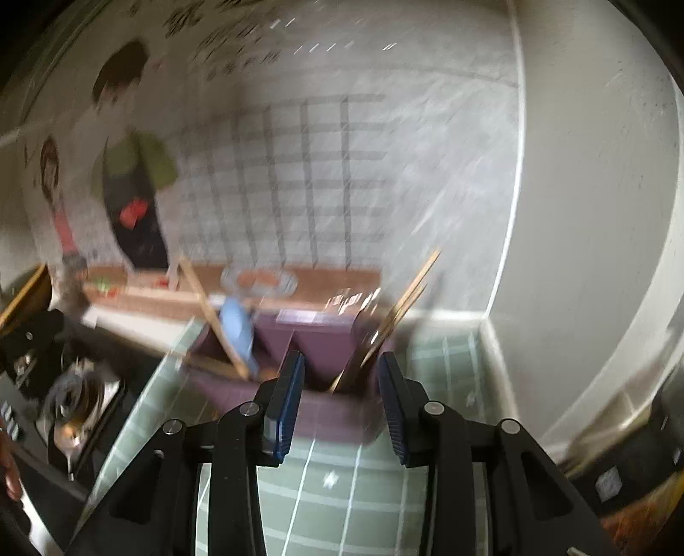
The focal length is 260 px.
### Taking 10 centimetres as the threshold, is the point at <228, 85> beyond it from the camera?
Yes.

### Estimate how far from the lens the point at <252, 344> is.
25.3 centimetres.

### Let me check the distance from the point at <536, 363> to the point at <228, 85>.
41.6 centimetres.

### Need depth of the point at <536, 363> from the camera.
18.0 centimetres.

